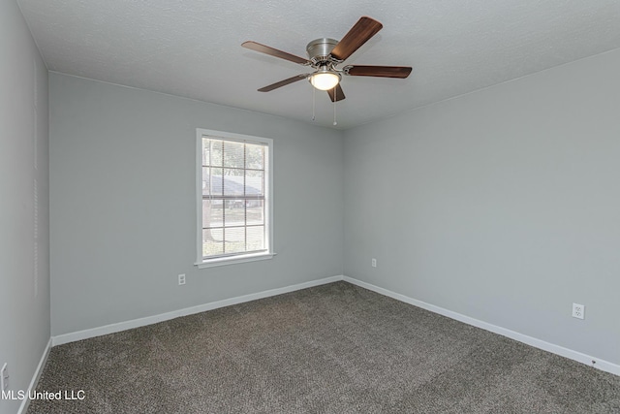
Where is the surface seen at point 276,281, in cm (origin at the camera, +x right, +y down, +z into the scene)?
(-46, 103, 413)

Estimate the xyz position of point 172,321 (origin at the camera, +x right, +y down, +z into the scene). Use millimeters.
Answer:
(-1475, 1230, 3232)

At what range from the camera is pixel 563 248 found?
255 cm

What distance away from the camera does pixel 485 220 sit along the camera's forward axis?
3072 mm

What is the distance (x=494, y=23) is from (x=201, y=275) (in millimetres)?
3532

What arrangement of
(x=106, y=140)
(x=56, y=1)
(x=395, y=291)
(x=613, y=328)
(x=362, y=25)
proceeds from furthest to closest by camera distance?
(x=395, y=291)
(x=106, y=140)
(x=613, y=328)
(x=56, y=1)
(x=362, y=25)

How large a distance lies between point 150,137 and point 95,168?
1.96 feet

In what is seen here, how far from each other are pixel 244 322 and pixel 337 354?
114cm

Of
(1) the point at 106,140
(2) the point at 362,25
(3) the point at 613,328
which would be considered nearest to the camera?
(2) the point at 362,25

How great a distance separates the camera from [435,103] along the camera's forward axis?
3463 mm

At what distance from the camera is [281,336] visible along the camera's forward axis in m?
2.90

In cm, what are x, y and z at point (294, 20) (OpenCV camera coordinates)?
(-10, -118, 191)

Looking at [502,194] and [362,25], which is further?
[502,194]

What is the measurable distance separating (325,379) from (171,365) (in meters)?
1.24

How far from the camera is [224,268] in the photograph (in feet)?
12.1

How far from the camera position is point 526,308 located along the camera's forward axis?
278 cm

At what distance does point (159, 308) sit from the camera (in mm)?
3248

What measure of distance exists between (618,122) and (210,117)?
147 inches

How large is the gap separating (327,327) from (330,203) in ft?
6.65

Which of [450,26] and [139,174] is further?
[139,174]

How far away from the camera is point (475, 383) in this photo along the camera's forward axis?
2172mm

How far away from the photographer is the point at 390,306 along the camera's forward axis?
368 centimetres

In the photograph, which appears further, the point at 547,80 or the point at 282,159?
the point at 282,159
